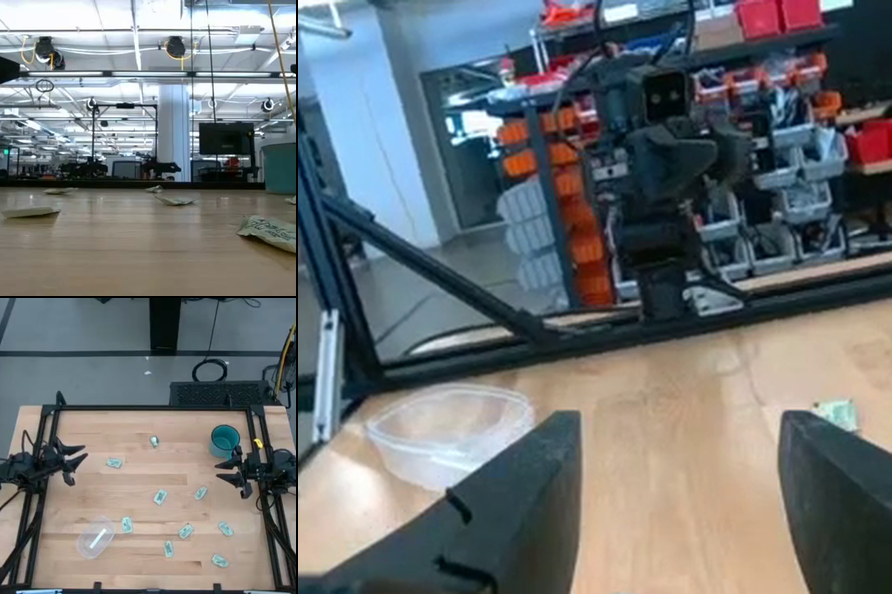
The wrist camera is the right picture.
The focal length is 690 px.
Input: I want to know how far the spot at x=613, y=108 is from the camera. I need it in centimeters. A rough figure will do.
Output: 63 centimeters
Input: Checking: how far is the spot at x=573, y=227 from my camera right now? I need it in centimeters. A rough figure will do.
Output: 270 centimeters
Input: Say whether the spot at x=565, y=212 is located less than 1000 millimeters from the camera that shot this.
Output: nope
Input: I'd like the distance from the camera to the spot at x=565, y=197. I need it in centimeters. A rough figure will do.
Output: 267 centimeters
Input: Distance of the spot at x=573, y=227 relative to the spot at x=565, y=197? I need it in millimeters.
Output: 118 millimeters
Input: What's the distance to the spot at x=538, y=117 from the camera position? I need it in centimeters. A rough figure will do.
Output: 261 centimeters
